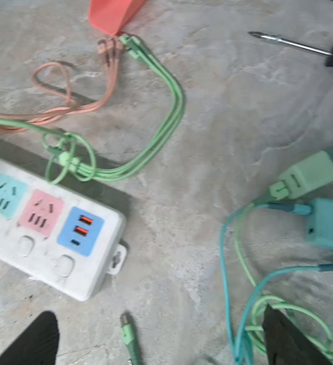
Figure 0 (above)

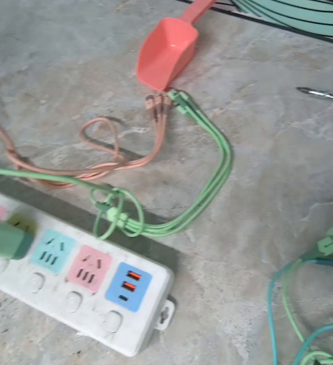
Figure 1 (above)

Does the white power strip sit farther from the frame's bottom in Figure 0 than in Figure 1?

Yes

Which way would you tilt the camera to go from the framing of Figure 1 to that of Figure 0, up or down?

Down

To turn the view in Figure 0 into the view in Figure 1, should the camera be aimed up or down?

Up

